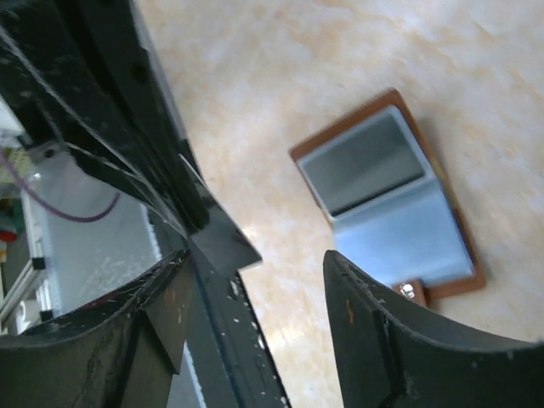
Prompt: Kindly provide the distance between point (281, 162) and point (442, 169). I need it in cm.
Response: 15.5

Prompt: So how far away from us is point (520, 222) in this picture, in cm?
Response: 24.1

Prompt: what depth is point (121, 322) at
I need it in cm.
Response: 7.6

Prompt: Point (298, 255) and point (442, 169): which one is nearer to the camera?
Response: point (442, 169)

